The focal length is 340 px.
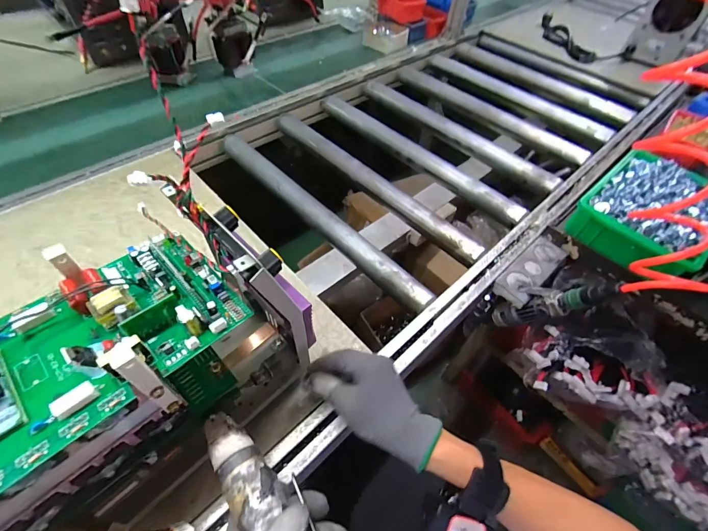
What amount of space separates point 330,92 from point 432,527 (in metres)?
0.961

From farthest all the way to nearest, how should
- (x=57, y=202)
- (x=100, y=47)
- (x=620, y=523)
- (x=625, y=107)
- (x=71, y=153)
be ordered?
(x=625, y=107)
(x=100, y=47)
(x=71, y=153)
(x=57, y=202)
(x=620, y=523)

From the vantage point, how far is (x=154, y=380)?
23.7 cm

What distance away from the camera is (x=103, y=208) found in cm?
58.4

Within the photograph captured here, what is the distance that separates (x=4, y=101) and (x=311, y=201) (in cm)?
114.2

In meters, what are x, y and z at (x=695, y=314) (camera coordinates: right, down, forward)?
(0.527, 0.076, 0.519)

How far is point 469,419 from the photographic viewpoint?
44.57 inches

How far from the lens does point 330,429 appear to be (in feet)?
1.298

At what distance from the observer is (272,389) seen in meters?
0.412

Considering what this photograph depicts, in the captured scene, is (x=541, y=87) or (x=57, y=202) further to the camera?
(x=541, y=87)

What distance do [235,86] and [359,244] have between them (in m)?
0.629

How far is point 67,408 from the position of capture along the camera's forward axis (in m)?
0.216

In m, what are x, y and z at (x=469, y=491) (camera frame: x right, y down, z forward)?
(0.110, 0.216, 0.322)

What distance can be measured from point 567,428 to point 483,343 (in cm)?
38.9

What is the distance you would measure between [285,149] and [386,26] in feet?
2.972

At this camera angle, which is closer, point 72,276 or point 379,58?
point 72,276

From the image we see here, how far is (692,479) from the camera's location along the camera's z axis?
618mm

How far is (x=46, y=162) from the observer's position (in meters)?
0.685

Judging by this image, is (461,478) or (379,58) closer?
(461,478)

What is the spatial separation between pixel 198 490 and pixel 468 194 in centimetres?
65.6

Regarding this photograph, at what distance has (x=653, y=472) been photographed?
26.54 inches

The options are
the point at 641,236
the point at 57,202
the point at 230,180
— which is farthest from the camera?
the point at 230,180

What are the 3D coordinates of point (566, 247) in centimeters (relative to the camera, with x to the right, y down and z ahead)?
(37.8, -3.1, 59.7)
